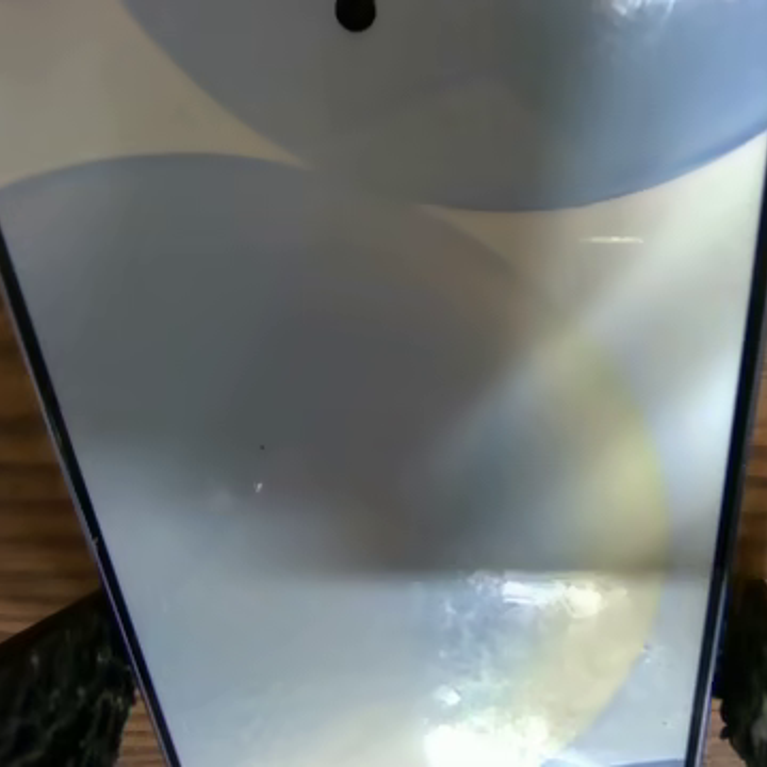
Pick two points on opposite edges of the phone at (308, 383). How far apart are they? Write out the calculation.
Real size ≈ 7.9 cm
Endpoints: (35, 383), (755, 383)
Size in pixels = 755 - 35 = 720 px
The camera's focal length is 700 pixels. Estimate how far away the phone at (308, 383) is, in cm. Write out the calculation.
Distance from the camera = focal length * real size / size in pixels = 700 * 7.9 / 720 = 7.7 cm
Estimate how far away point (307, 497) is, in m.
0.079
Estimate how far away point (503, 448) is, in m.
0.076
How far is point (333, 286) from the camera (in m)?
0.069
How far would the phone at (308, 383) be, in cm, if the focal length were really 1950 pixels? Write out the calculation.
Distance from the camera = focal length * real size / size in pixels = 1950 * 7.9 / 720 = 21.4 cm
